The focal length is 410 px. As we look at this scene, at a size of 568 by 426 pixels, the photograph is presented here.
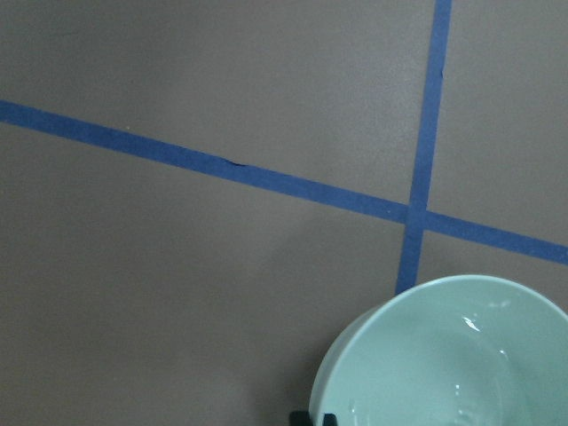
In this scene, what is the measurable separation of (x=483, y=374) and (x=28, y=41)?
29.9 centimetres

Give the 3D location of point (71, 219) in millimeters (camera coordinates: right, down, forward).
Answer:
(-109, 2, 212)

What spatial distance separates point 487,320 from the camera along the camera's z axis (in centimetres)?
20.3

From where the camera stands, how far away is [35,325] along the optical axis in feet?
0.67

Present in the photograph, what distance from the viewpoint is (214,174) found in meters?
0.23

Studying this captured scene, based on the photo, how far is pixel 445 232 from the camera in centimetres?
24.1

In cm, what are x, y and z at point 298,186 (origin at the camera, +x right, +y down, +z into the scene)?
(0.8, -1.6, 23.2)

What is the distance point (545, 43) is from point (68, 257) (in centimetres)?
32.2

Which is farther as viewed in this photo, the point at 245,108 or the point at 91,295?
the point at 245,108

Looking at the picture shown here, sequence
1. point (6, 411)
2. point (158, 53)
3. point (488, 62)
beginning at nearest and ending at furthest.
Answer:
point (6, 411) → point (158, 53) → point (488, 62)

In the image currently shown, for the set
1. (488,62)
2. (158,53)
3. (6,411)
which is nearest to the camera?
(6,411)

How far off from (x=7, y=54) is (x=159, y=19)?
82 mm

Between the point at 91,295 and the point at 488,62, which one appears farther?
the point at 488,62

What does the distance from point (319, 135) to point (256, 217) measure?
0.200 feet

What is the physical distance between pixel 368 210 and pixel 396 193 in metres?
0.02

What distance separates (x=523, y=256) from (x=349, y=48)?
0.539 ft

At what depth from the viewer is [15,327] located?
0.661ft

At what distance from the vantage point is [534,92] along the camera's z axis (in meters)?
0.27

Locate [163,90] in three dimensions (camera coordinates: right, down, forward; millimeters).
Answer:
(-67, -69, 229)

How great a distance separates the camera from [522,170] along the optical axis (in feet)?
0.84

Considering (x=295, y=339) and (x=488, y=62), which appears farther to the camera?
(x=488, y=62)

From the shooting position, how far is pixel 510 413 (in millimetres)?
211

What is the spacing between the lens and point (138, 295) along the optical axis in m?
0.21
